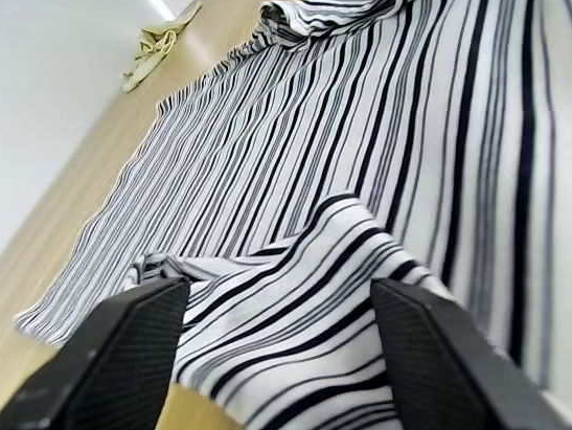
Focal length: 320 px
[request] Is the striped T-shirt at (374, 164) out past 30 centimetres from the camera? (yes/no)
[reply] No
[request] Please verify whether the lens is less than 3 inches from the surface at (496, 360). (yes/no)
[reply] Yes
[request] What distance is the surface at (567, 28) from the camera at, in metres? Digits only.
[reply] 0.138
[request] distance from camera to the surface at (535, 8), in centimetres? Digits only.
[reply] 15.5
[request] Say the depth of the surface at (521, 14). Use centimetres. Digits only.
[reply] 15.8
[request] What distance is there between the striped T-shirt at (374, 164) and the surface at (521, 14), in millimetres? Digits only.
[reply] 94
